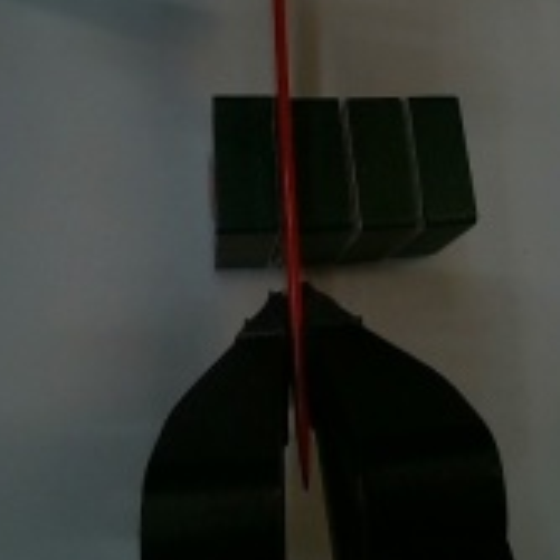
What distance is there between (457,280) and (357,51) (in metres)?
0.083

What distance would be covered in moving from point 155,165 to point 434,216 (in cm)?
10.3

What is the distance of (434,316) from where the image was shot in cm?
20.0

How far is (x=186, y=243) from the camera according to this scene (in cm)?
19.2

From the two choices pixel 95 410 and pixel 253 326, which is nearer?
pixel 253 326

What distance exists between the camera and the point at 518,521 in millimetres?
191

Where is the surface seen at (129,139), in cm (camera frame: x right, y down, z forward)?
(-5.8, -4.1, 19.6)

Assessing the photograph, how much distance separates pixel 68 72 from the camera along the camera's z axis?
197 millimetres

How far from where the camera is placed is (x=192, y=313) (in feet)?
0.617

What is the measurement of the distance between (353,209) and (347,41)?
7.7 centimetres

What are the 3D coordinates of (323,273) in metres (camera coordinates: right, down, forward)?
(0.017, -0.002, 0.197)

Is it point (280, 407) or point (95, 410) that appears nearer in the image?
point (280, 407)

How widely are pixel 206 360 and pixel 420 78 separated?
12.6 cm

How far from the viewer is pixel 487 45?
226 millimetres

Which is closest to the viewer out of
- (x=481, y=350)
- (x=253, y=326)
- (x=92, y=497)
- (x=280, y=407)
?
(x=280, y=407)

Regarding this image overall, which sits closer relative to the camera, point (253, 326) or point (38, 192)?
point (253, 326)

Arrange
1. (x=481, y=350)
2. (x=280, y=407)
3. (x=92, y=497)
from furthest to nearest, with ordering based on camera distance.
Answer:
1. (x=481, y=350)
2. (x=92, y=497)
3. (x=280, y=407)

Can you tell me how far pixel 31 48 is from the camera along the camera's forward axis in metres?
0.197

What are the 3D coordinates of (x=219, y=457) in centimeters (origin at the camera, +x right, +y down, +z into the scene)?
(-0.9, 1.9, 7.5)

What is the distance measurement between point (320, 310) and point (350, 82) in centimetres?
11.7

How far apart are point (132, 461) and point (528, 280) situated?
0.526 ft

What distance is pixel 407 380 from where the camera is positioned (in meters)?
0.089

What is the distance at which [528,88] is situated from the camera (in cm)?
22.5
